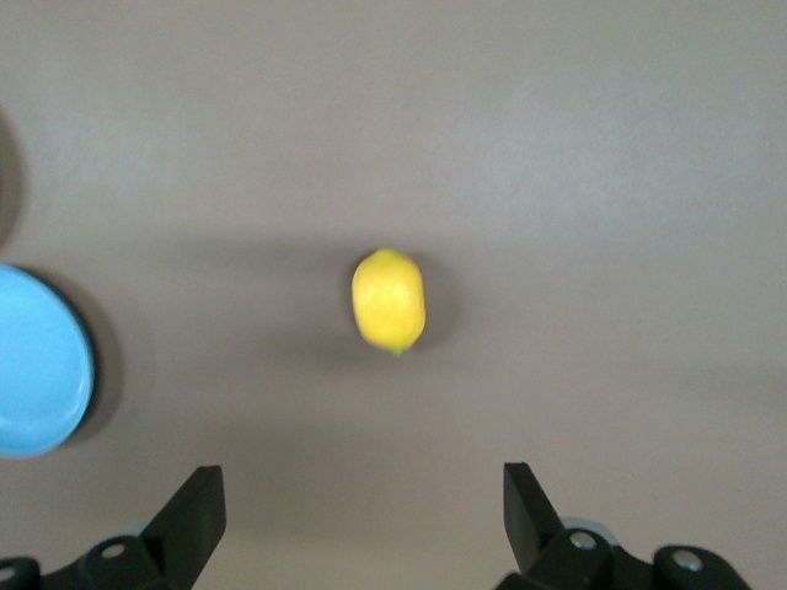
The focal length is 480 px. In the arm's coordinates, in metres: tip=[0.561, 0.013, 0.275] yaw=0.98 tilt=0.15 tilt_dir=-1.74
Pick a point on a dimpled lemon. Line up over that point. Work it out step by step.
Dimpled lemon: at (389, 307)
Spot straight below the gripper: (418, 321)
Error right in the image ~ -0.022 m
Error up in the image ~ 0.013 m
Image right, in the arm's axes = (cos(yaw), sin(yaw)) = (cos(0.98), sin(0.98)) = (0.557, 0.830)
Image up, in the arm's axes = (-sin(yaw), cos(yaw)) = (-0.830, 0.557)
Move = error right * image right + error up * image up = -0.022 * (0.557, 0.830) + 0.013 * (-0.830, 0.557) = (-0.023, -0.011) m
Goal = tip + move = (0.561, 0.013) + (-0.023, -0.011) = (0.538, 0.002) m
Length of the move = sqrt((-0.023)**2 + (-0.011)**2) = 0.025 m
Lined up before moving (within 0.02 m)? 0.025 >= 0.02, so no
